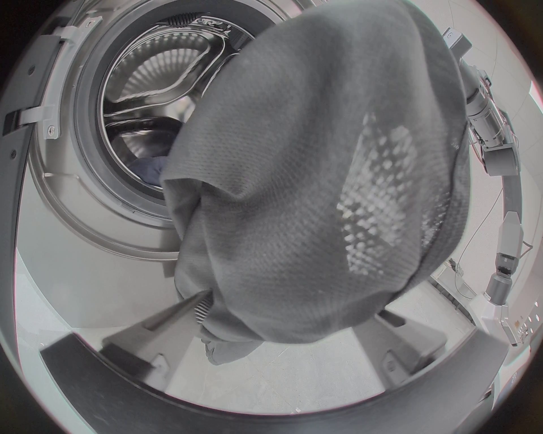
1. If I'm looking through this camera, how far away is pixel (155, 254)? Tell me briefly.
Pixel (155, 254) appears at a camera distance of 18.2 centimeters.
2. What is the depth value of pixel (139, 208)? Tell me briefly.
Pixel (139, 208) lies at roughly 14.2 centimeters from the camera.
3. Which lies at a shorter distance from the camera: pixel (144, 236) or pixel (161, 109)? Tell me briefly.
Comparing pixel (144, 236) with pixel (161, 109), the nearer to the camera is pixel (144, 236).
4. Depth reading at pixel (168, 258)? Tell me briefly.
The distance between the lens and pixel (168, 258) is 19.9 centimeters.
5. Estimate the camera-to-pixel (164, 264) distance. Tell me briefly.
Pixel (164, 264) lies at roughly 19.9 centimeters from the camera.
